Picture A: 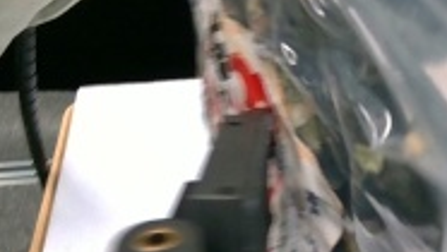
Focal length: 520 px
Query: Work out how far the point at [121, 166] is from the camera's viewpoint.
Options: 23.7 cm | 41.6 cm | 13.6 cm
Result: 41.6 cm
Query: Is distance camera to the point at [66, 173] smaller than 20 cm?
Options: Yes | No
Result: No
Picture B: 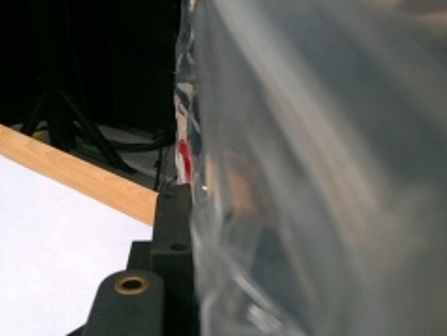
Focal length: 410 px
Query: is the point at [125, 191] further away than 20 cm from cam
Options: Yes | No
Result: Yes
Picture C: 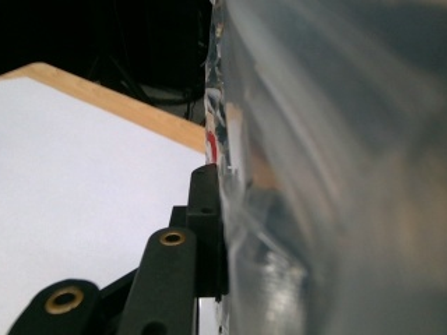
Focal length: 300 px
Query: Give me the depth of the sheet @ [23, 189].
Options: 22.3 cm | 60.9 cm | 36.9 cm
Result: 36.9 cm
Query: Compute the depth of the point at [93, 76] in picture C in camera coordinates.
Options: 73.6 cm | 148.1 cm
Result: 148.1 cm
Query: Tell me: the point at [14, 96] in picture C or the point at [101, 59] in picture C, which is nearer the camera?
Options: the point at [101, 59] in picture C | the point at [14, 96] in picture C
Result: the point at [14, 96] in picture C
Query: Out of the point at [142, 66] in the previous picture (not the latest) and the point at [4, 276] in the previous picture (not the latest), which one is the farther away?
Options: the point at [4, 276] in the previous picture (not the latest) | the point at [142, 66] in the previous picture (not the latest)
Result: the point at [142, 66] in the previous picture (not the latest)
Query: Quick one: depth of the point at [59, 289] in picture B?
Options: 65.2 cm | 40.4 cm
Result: 40.4 cm
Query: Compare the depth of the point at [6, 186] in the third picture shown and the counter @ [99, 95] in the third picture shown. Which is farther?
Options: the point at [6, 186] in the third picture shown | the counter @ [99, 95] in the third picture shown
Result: the counter @ [99, 95] in the third picture shown
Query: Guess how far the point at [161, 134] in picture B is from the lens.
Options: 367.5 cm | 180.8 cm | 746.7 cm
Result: 180.8 cm
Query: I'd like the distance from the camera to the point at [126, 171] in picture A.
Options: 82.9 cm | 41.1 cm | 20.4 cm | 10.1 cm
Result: 41.1 cm
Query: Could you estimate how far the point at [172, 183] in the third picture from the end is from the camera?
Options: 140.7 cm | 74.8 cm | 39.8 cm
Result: 39.8 cm
